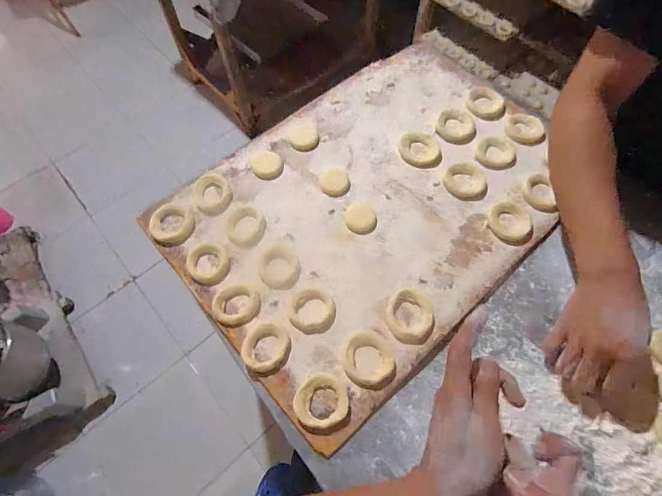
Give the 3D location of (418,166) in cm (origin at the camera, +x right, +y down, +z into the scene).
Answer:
(14.1, -13.1, 57.3)

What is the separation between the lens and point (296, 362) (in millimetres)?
447

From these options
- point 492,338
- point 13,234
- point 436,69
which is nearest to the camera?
point 492,338

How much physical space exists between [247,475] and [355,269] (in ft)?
3.657

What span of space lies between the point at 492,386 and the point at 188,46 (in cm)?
199.4

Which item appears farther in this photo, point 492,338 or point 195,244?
point 195,244

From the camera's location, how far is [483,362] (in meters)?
0.308

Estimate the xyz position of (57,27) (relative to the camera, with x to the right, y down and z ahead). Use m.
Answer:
(-1.585, -1.276, 2.074)

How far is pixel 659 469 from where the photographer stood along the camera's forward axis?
0.385 m

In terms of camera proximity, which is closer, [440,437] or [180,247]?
[440,437]

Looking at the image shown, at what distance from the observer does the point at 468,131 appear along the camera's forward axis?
0.599 meters

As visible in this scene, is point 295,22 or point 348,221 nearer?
point 348,221

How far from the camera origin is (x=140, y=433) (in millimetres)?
1274

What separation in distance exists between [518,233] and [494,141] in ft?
0.566

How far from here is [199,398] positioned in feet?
4.371

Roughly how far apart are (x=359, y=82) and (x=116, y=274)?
1.643 metres

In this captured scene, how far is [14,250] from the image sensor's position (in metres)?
1.423

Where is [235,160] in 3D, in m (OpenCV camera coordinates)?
(-0.156, -0.144, 0.585)

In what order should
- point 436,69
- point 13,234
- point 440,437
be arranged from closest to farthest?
point 440,437 → point 436,69 → point 13,234

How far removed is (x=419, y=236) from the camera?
1.712ft

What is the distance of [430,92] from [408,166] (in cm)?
16.8

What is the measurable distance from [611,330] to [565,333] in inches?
1.86

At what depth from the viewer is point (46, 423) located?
1.140 metres
